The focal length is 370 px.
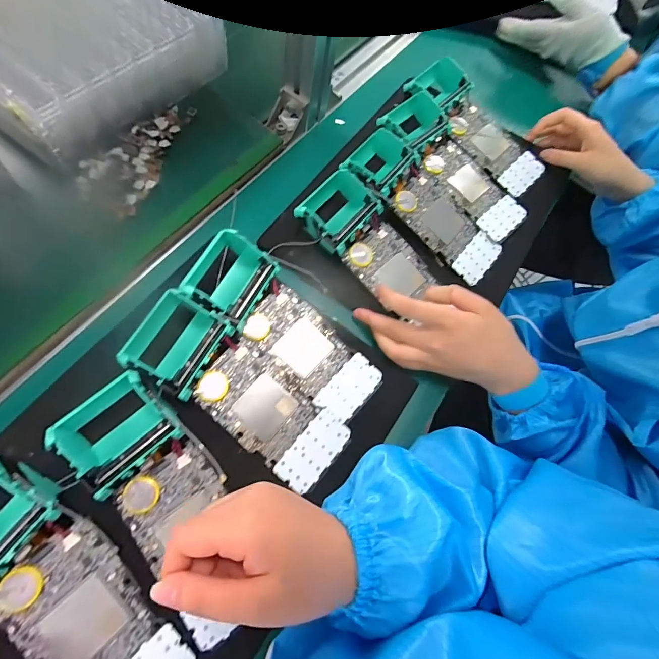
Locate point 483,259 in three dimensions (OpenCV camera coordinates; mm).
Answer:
(171, -78, 414)

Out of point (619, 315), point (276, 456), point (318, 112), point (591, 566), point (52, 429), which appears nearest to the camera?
point (591, 566)

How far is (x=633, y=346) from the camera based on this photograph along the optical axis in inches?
14.15

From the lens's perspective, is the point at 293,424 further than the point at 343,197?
No

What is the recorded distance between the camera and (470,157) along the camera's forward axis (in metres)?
0.457

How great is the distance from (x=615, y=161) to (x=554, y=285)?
0.726 ft

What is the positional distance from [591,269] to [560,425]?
498 mm

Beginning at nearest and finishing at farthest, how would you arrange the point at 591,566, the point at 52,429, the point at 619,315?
the point at 591,566 → the point at 52,429 → the point at 619,315

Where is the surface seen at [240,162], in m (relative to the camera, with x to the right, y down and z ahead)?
(-0.096, -0.180, 0.402)

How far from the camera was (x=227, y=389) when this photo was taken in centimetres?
31.0

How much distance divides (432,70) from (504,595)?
22.10 inches

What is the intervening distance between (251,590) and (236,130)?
42.9 centimetres

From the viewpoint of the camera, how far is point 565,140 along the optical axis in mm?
474

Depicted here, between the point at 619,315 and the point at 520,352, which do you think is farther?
the point at 619,315

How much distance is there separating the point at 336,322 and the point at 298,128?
24.6 cm

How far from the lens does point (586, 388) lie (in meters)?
0.339

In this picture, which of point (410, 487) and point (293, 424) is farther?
point (293, 424)

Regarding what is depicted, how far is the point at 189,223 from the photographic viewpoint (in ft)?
1.215

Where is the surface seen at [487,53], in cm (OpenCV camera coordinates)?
(24.5, -42.8, 57.8)

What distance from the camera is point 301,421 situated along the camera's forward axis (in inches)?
12.50

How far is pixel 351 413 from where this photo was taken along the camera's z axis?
33.1 cm

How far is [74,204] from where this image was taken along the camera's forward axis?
0.346m

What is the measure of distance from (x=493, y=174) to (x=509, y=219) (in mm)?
70
